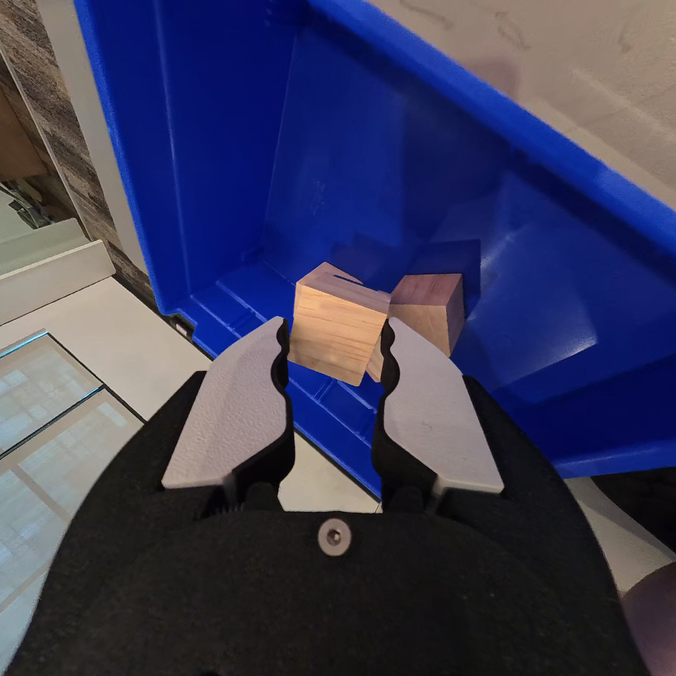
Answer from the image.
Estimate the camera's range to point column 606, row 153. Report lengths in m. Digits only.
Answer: 0.119
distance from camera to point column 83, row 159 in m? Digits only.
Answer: 1.833
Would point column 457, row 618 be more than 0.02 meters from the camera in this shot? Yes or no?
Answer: Yes
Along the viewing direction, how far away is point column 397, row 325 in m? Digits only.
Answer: 0.119
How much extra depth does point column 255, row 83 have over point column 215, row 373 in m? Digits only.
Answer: 0.064
